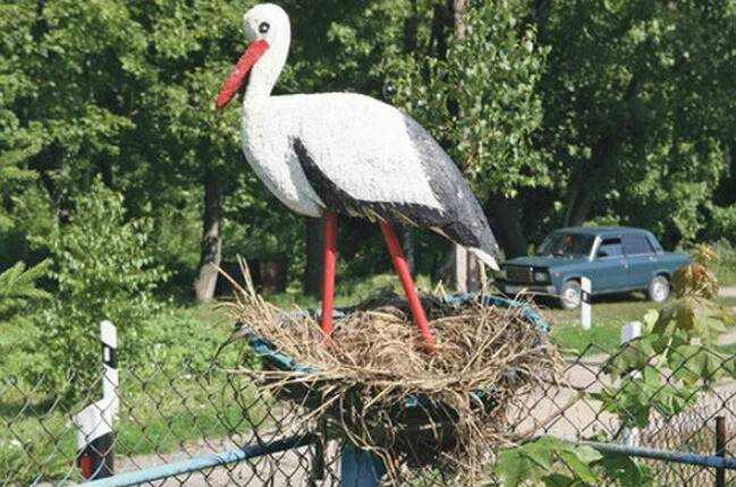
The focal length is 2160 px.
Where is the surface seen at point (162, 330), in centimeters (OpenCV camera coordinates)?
(-212, 90, 2239)

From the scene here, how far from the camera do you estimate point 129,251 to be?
65.9 feet

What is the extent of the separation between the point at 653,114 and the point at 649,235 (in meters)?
2.49

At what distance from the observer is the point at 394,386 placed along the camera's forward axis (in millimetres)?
4945

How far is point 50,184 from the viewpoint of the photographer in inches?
1549

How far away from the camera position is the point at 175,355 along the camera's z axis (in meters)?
20.5

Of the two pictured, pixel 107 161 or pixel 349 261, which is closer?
pixel 107 161

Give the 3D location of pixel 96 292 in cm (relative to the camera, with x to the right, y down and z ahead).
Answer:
(-247, 45, 1974)

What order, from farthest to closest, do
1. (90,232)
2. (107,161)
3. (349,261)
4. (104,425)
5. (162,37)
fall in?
1. (349,261)
2. (107,161)
3. (162,37)
4. (90,232)
5. (104,425)

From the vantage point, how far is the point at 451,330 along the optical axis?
603cm

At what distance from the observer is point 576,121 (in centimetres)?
4383

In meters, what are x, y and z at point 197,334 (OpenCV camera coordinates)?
(-1.83, 0.98, 23.23)

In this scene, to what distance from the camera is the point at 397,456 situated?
203 inches

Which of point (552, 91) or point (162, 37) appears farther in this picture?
point (552, 91)

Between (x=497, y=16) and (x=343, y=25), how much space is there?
9.46 meters

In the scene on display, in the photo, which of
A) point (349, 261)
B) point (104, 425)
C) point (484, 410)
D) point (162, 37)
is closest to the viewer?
point (484, 410)

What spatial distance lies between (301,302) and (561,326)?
9082 mm

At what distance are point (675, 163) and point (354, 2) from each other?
40.3ft

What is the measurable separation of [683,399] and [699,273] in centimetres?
98

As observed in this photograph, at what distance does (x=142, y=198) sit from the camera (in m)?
42.3

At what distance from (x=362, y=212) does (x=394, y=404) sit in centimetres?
166

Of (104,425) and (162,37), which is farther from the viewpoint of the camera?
(162,37)

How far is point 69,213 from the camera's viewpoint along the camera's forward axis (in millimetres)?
37175
